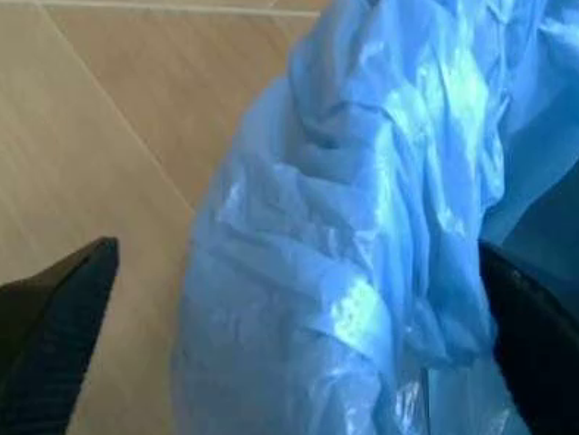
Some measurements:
distance camera the spot at pixel (163, 6)
Give it in inches. Roughly is fine. Answer in JSON.
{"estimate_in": 15}
distance camera the spot at pixel (69, 9)
Give it in inches. Roughly is fine. Answer in JSON.
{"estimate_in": 14}
distance camera the spot at pixel (99, 24)
Give it in inches. Roughly is fine. Answer in JSON.
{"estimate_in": 14}
distance camera the spot at pixel (157, 180)
Give it in inches. Roughly is fine. Answer in JSON.
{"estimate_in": 13}
distance camera the spot at pixel (203, 25)
Give it in inches. Roughly is fine. Answer in JSON.
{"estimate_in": 15}
distance camera the spot at pixel (187, 149)
Give it in inches. Roughly is fine. Answer in JSON.
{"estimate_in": 13}
From where this photo was taken, how far away is the spot at pixel (185, 85)? Give it in inches. Roughly is fine. Answer in JSON.
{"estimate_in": 14}
Checking: how far is the spot at pixel (163, 6) from the spot at pixel (185, 85)? Give it in inches. Roughly is fine. Answer in JSON.
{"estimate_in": 2}
